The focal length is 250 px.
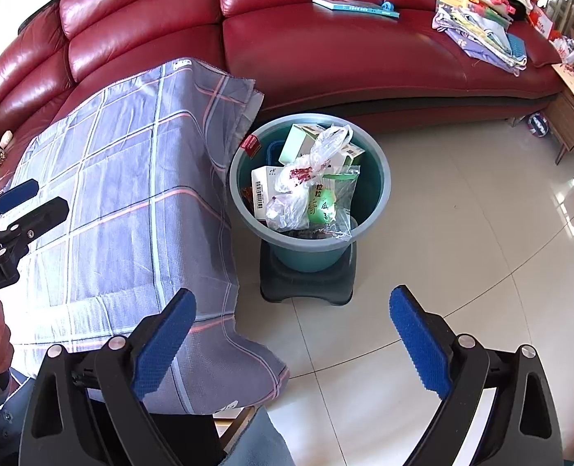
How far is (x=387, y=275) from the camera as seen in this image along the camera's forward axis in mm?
721

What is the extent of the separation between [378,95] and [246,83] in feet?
1.16

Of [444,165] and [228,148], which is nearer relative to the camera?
[228,148]

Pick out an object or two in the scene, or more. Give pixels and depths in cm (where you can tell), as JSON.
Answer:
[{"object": "red sofa", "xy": [338, 60], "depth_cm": 51.7}, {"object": "crumpled clear plastic bag", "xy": [297, 187]}, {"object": "book", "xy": [354, 6]}, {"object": "barcode", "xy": [262, 191], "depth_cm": 33.9}, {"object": "green packet", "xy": [326, 207], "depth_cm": 31.6}, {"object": "green-and-white carton", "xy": [297, 142], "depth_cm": 33.5}]

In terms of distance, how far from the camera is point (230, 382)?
0.25 metres

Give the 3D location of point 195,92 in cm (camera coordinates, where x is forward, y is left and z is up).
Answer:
(41.8, 18.2, 27.3)

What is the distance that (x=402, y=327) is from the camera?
9.3 cm

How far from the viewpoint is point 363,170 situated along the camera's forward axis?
0.40 metres

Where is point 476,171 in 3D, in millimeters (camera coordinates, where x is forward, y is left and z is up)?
(837, -813, 253)

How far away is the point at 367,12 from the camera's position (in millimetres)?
602

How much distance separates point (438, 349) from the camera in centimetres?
6.5

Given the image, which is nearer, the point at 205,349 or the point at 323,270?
the point at 205,349

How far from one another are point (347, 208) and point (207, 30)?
2.889ft

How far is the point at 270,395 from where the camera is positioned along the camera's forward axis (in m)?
0.31

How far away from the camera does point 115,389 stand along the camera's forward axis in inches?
1.89

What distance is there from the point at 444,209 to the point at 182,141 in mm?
854

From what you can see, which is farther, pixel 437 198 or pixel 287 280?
pixel 437 198

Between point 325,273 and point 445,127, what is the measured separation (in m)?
0.92
